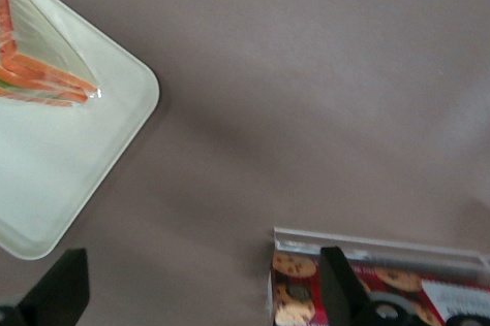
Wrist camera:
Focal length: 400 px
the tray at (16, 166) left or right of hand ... Left
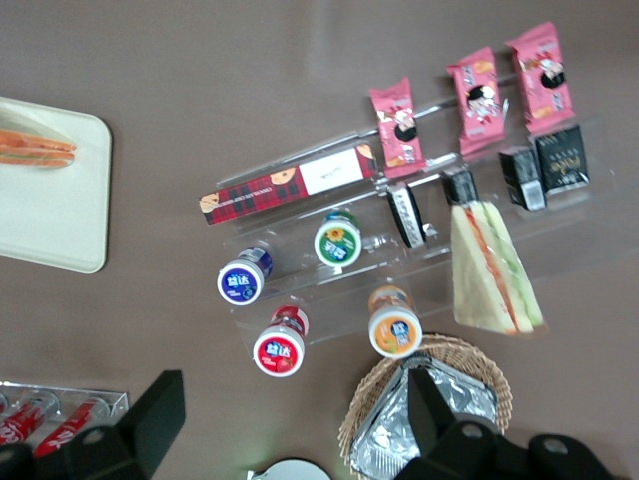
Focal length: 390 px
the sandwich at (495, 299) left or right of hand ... Right
